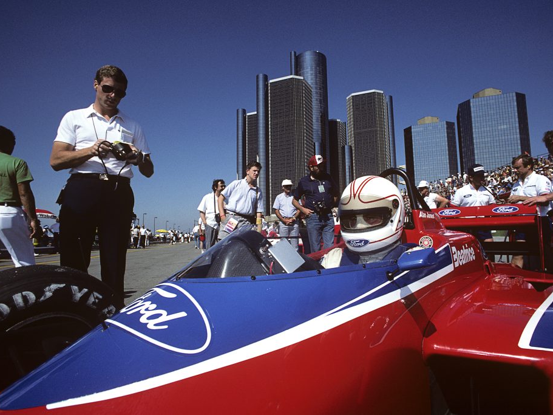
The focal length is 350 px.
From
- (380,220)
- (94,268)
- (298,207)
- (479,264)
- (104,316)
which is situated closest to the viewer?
(104,316)

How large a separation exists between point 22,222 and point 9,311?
6.50 ft

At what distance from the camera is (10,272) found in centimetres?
159

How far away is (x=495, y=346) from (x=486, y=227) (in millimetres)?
3237

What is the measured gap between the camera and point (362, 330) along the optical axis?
1.25 metres

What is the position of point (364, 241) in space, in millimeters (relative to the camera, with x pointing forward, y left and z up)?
(2111, -531, -206)

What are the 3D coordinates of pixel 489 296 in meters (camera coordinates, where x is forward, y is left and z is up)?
(2.01, -1.23, -0.51)

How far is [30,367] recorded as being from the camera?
151 cm

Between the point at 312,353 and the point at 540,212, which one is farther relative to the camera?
the point at 540,212

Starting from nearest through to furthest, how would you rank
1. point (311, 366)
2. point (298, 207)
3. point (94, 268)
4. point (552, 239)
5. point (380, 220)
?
point (311, 366)
point (380, 220)
point (552, 239)
point (298, 207)
point (94, 268)

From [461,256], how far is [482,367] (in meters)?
0.83

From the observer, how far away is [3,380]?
1430 mm

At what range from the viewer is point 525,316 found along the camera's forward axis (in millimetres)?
1621

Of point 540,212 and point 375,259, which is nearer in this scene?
point 375,259

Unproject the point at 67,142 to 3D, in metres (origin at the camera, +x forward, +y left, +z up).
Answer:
(2.34, 1.40, 0.44)

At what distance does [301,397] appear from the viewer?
3.35 ft

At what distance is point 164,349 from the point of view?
3.35 ft

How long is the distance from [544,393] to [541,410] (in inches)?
6.8

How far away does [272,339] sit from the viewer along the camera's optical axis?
3.56 feet

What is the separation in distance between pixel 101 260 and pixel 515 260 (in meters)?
6.25

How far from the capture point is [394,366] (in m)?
1.32

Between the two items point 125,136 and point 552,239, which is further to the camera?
point 552,239

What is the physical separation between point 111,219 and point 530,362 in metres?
2.38
